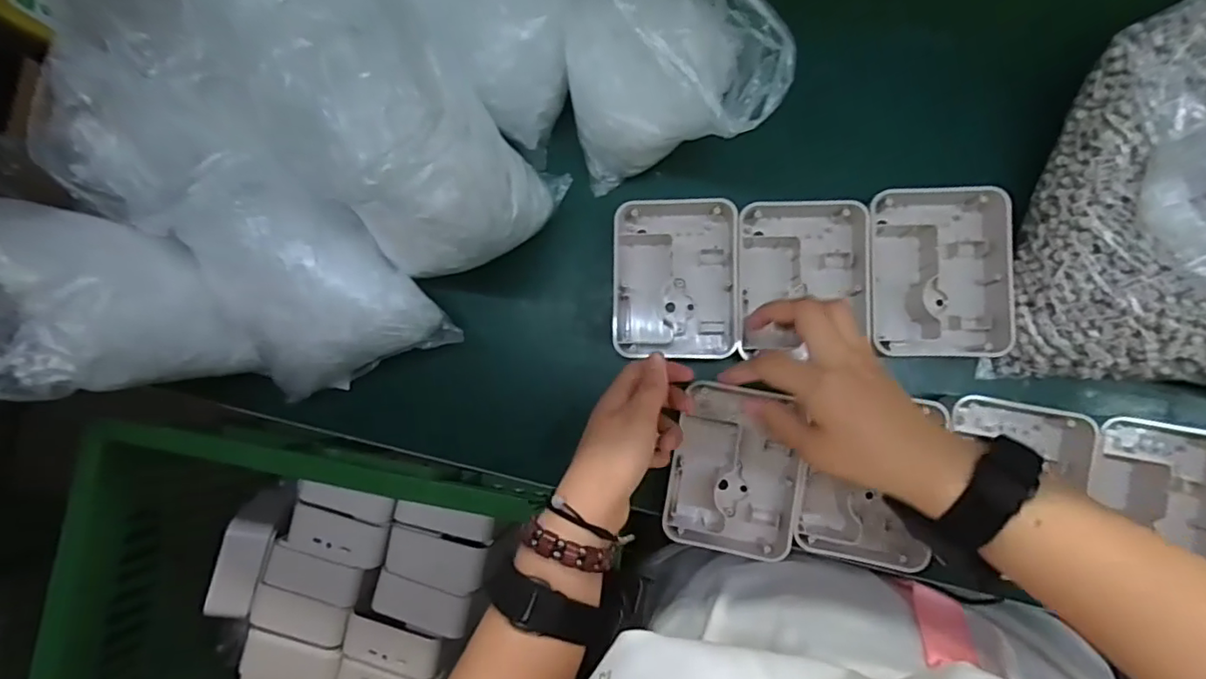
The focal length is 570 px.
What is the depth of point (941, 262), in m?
0.43
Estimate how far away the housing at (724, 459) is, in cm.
46.6
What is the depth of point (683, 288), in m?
0.46
